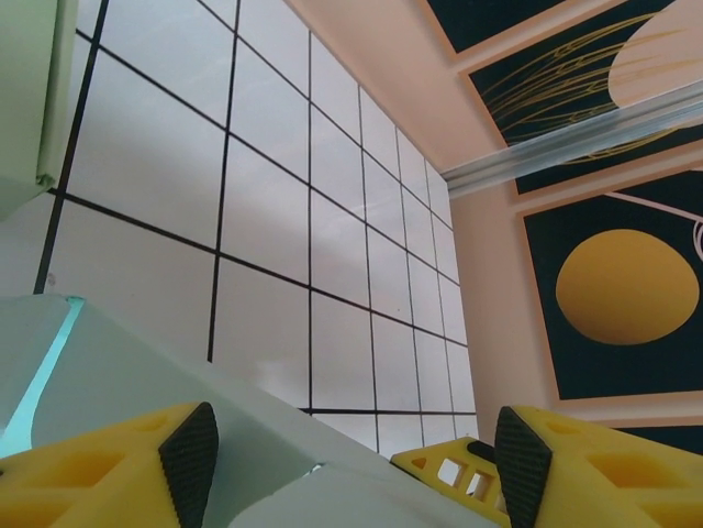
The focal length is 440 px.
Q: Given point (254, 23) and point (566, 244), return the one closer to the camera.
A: point (254, 23)
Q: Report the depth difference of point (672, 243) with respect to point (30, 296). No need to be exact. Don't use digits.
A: forty-four centimetres
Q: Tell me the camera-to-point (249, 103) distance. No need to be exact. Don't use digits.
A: thirty-six centimetres
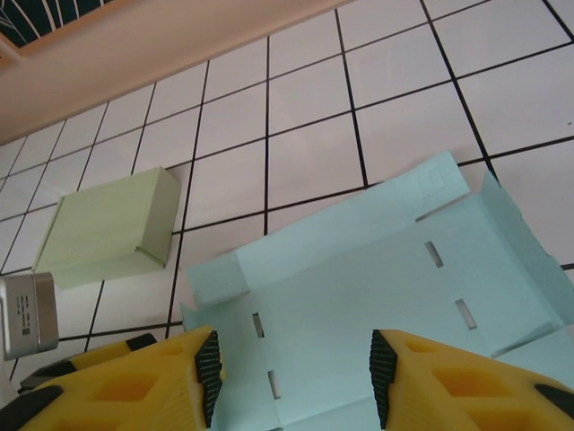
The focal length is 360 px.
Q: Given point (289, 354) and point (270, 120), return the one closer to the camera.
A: point (289, 354)
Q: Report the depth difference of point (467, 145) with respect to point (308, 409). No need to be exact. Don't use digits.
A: five centimetres
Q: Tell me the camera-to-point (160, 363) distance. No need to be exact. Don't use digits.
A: seven centimetres
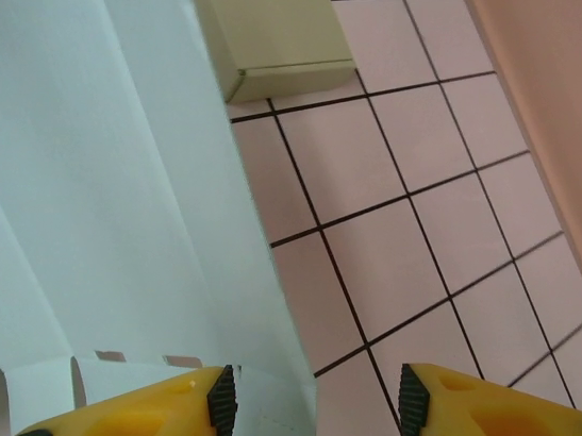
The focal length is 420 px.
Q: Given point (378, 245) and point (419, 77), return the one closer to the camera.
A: point (378, 245)
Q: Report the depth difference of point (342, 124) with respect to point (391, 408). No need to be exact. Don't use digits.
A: five centimetres
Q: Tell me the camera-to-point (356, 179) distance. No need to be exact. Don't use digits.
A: thirty-six centimetres
